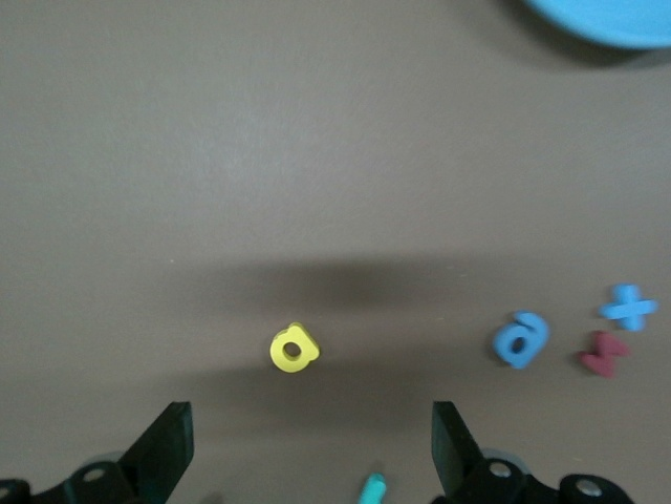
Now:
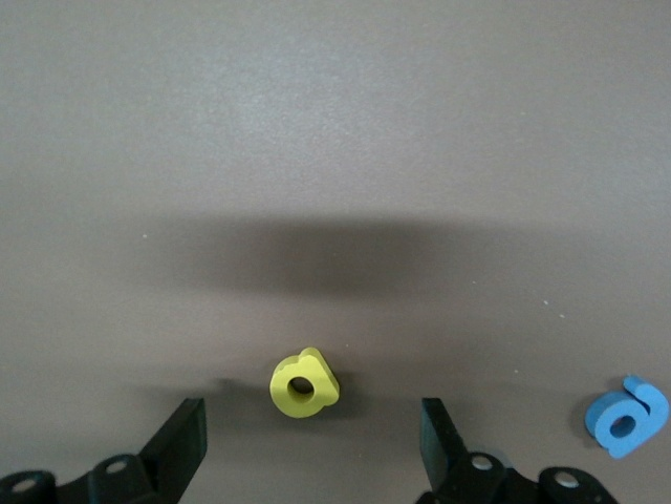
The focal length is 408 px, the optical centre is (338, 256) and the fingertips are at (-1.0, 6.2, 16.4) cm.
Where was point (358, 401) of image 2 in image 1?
[334, 355]
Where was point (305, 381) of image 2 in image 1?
[294, 345]
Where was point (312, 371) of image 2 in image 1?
[298, 337]
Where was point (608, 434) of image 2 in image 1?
[509, 352]
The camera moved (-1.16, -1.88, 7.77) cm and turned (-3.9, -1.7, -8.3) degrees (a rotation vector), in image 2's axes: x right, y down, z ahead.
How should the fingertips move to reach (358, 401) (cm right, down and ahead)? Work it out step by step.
In image 1: (334, 355)
Lens distortion: small
With the camera's turn undone = (334, 355) rotated by (3.9, 1.7, 8.3) degrees = (334, 325)
Shift in y = 325 − 401 = -76 px
Pixels from centre = 325 − 256 = 69 px
Depth = (focal length × move down − pixels from centre × move ahead) / shift = (408 × (-1.88) − 69 × 7.77) / (-76) = (-767.04 − 536.13) / (-76) = -1303.17 / (-76) = 17.1 cm
Right of the camera = (x − centre x) × depth / focal length = (358 − 338) × 17.1 / 408 = 0.8 cm
Down from the camera = (y − centre y) × depth / focal length = (401 − 256) × 17.1 / 408 = 6.1 cm
Offset = (right, down, depth) − fingertips = (0.8, 6.1, 17.1) − (-1.0, 6.2, 16.4) = (1.8, -0.1, 0.7) cm
Would the fingertips close on that exact spot? maybe
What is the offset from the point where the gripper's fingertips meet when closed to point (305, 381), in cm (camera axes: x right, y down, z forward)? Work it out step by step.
In image 1: (294, 345)
Lens distortion: small
With the camera's turn undone = (294, 345) rotated by (3.9, 1.7, 8.3) degrees = (296, 310)
Shift in y = 310 − 381 = -71 px
Pixels from centre = 310 − 256 = 54 px
Depth = (focal length × move down − pixels from centre × move ahead) / shift = (408 × (-1.88) − 54 × 7.77) / (-71) = (-767.04 − 419.58) / (-71) = -1186.62 / (-71) = 16.7 cm
Right of the camera = (x − centre x) × depth / focal length = (305 − 338) × 16.7 / 408 = -1.4 cm
Down from the camera = (y − centre y) × depth / focal length = (381 − 256) × 16.7 / 408 = 5.1 cm
Offset = (right, down, depth) − fingertips = (-1.4, 5.1, 16.7) − (-1.0, 6.2, 16.4) = (-0.4, -1.1, 0.3) cm
Would the fingertips close on that exact spot? maybe
